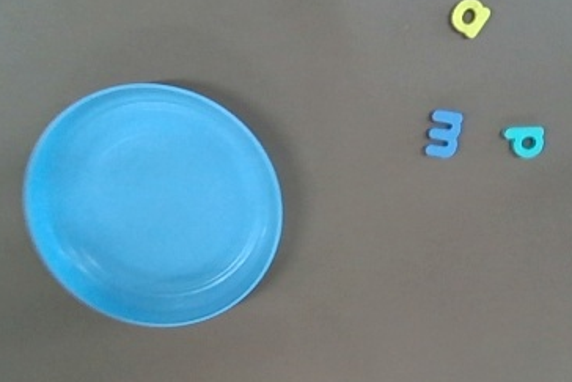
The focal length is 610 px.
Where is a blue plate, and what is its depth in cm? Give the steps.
Pixel: (153, 194)
Edge pixels: (37, 146), (269, 262)
Apparent size = √((269 − 37)² + (262 − 146)²) = 259 px
Physical size ≈ 19.6 cm
Depth = focal length × physical size ÷ apparent size = 610 × 19.6 ÷ 259 = 46.2 cm
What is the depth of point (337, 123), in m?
0.48
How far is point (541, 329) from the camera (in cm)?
54.8
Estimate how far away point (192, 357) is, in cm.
54.4
